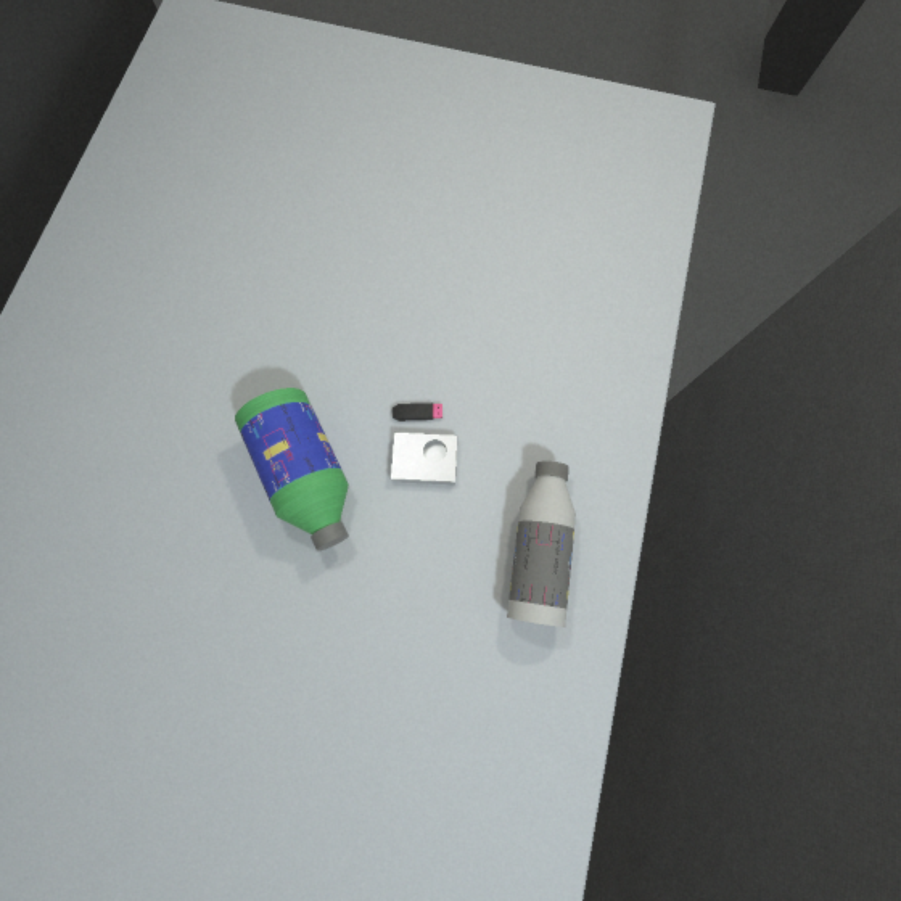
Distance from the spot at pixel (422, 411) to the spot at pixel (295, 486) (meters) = 0.146
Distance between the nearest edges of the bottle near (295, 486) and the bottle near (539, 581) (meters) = 0.147
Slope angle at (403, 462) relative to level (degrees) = 0
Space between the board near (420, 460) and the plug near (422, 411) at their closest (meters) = 0.015
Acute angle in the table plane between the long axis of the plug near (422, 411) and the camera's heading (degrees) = 87
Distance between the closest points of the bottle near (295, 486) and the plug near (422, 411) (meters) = 0.068
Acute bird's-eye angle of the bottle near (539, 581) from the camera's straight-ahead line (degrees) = 8
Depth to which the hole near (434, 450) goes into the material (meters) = 0.013
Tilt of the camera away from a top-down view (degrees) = 14
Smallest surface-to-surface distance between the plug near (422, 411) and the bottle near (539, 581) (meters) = 0.102
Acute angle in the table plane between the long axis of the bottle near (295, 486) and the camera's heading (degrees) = 28
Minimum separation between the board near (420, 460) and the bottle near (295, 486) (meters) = 0.039
